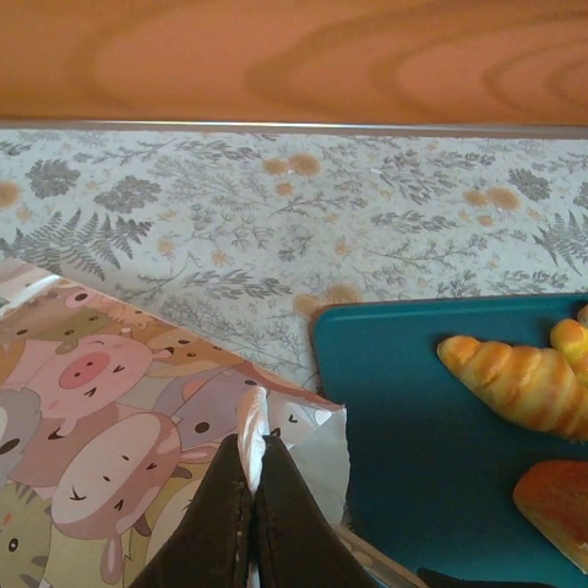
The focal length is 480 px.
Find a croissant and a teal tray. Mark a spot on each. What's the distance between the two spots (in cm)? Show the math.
Croissant: pixel (528, 385), depth ≈ 40.2 cm
Teal tray: pixel (439, 462), depth ≈ 40.2 cm
Gap across the image ≈ 10.0 cm
Depth gap = 40.2 - 40.2 = 0.0 cm
Total distance = sqrt(gap across the image^2 + depth gap^2) = sqrt(10.0^2 + 0.0^2) = 10.0 cm
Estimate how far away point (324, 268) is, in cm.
51.1
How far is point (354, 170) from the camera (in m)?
0.61
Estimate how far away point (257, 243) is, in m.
0.52
